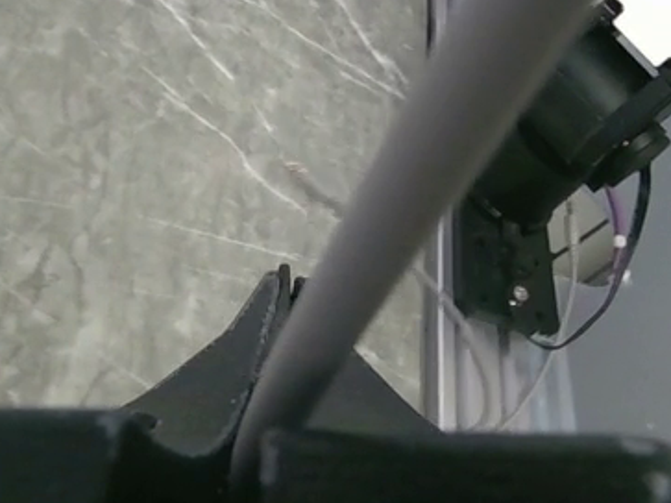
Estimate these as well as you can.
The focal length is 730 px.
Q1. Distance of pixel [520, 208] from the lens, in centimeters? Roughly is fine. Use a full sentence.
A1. Pixel [520, 208] lies at roughly 46 centimeters from the camera.

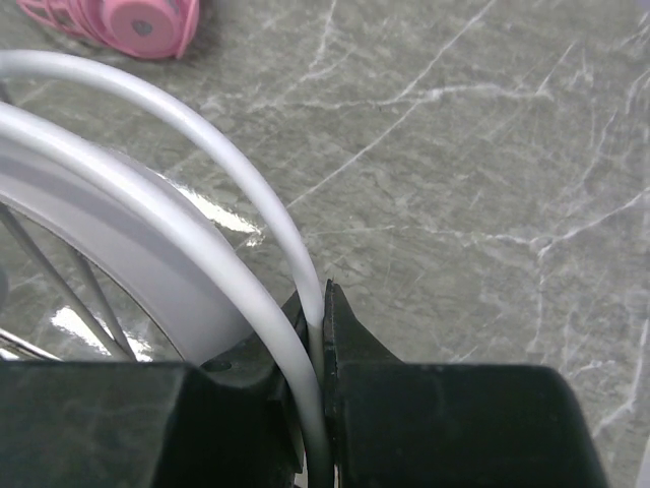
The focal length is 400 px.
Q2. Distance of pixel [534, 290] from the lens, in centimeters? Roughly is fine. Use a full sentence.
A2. Pixel [534, 290] lies at roughly 43 centimeters from the camera.

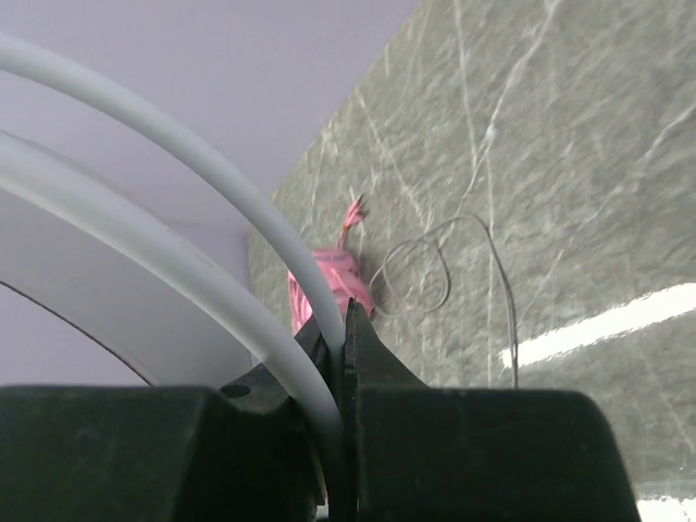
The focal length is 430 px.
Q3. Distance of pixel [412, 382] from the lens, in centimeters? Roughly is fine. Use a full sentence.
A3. Pixel [412, 382] lies at roughly 8 centimeters from the camera.

